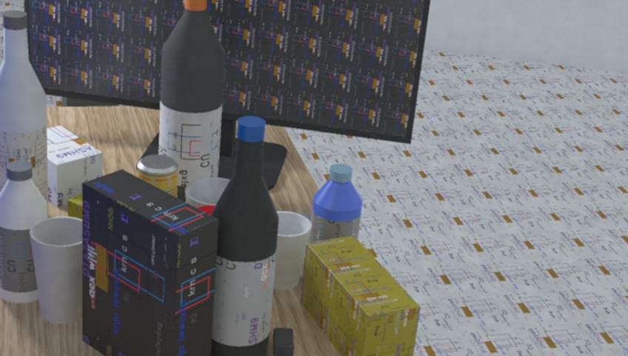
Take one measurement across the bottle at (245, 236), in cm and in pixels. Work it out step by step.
Actual size ≈ 6.6 cm
Edges: (218, 236), (277, 236)
Size in pixels = 277 - 218 = 59 px
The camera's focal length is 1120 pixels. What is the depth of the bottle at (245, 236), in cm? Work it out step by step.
Distance from the camera = focal length * actual size / size in pixels = 1120 * 6.6 / 59 = 125.3 cm
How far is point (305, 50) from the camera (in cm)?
169.5
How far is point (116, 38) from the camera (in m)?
1.728
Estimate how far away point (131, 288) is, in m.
1.228
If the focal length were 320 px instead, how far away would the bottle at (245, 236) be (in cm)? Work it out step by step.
Distance from the camera = focal length * actual size / size in pixels = 320 * 6.6 / 59 = 35.8 cm
